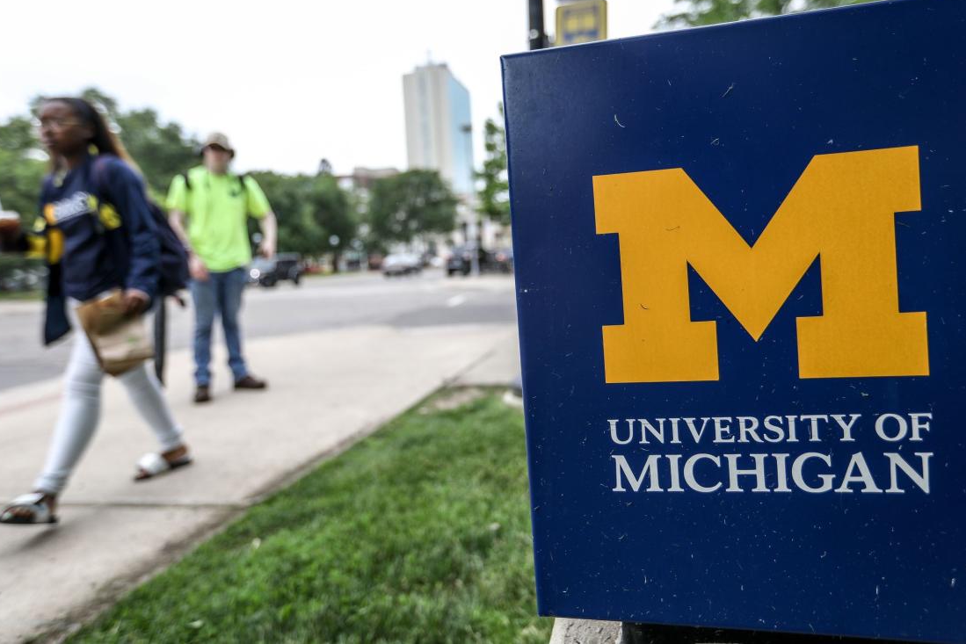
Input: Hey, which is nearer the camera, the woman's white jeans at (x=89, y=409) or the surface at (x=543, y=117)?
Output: the surface at (x=543, y=117)
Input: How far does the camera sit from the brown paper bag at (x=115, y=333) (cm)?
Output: 316.4cm
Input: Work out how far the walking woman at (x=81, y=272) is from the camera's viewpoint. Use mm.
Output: 3190mm
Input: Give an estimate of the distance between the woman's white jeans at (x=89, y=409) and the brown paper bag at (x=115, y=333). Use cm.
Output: 31.7cm
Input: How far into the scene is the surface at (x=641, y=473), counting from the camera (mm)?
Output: 1667mm
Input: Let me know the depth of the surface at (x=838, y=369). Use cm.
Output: 157.9cm
